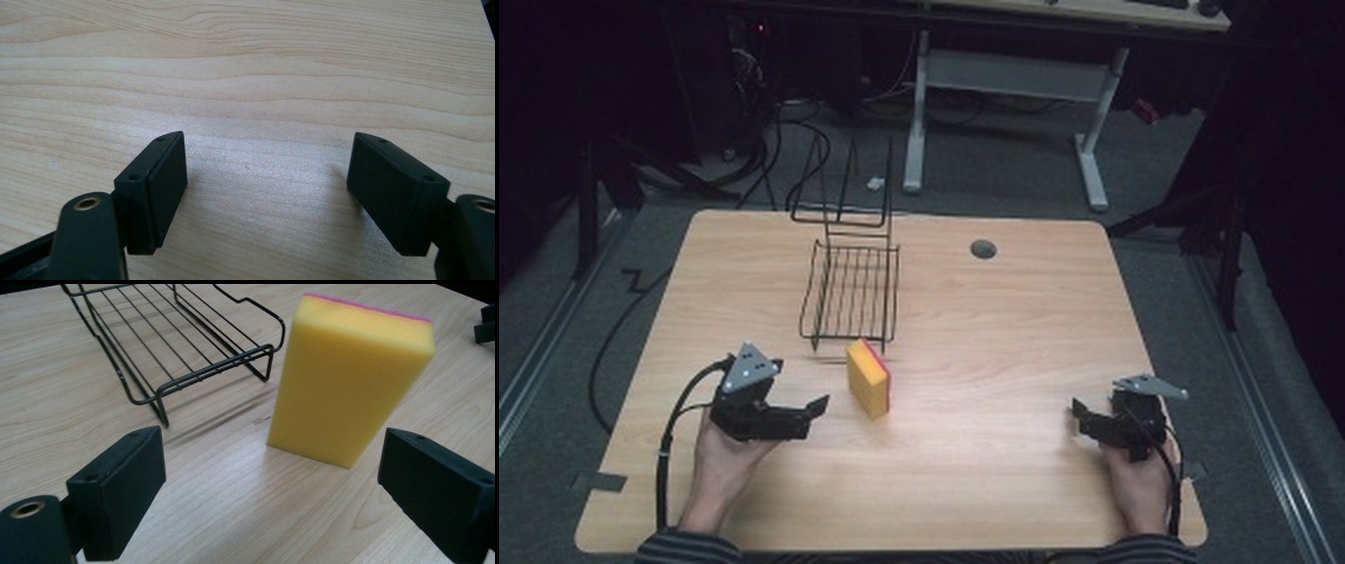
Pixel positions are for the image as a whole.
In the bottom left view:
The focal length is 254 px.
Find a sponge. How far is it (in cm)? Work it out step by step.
Location: (350, 381)
Endpoints: (282, 370), (402, 397)
Size in pixels = sqrt((402 - 282)^2 + (397 - 370)^2) = 123 px
Real size ≈ 6.7 cm
Distance = focal length * real size / size in pixels = 254 * 6.7 / 123 = 13.8 cm
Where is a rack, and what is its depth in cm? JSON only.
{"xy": [175, 348], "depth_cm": 27.9}
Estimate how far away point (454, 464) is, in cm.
6.8
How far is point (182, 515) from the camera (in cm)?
16.7
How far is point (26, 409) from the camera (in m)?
0.211
